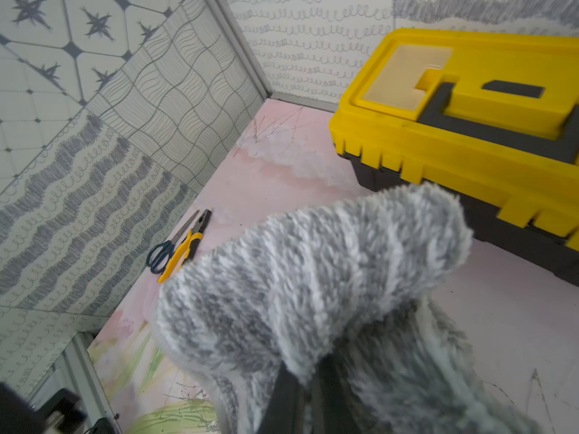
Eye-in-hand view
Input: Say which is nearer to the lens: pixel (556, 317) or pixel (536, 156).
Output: pixel (536, 156)
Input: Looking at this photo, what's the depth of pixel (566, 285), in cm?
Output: 27.8
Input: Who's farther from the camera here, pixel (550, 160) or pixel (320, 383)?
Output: pixel (550, 160)
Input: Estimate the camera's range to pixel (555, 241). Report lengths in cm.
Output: 20.4
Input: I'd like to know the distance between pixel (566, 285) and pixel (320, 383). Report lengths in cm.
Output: 39.2
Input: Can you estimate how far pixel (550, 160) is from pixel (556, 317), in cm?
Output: 20.7
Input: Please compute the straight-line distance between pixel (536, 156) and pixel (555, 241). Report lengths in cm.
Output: 7.7
